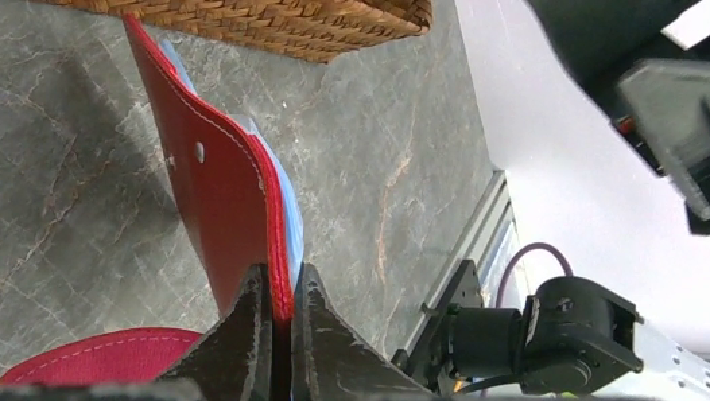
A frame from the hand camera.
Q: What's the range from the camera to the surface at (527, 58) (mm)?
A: 700 mm, roughly.
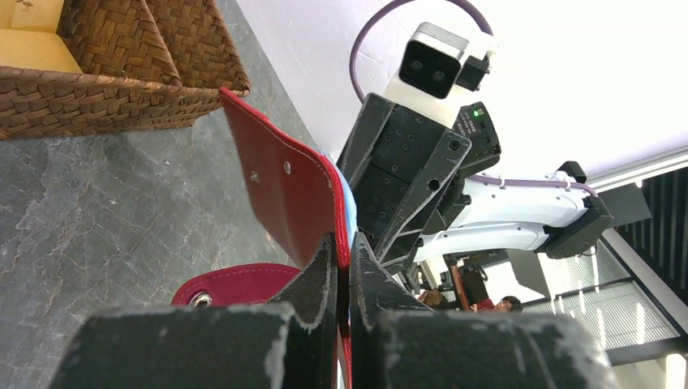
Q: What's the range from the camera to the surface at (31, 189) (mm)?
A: 202 mm, roughly.
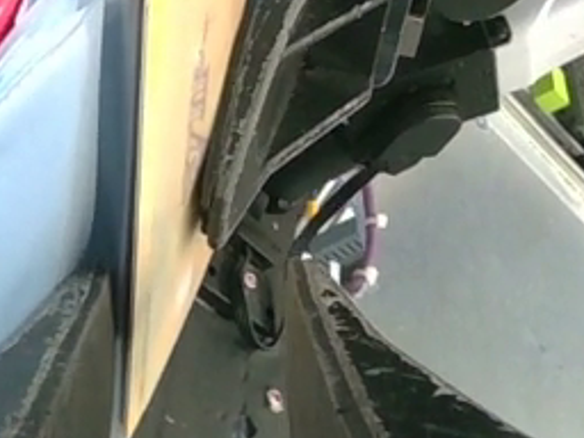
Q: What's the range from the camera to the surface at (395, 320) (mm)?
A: 577 mm, roughly.
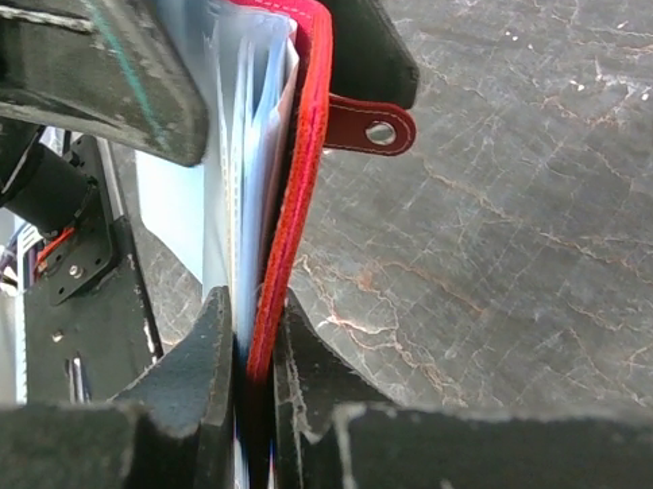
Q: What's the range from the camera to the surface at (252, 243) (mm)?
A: 93 mm, roughly.
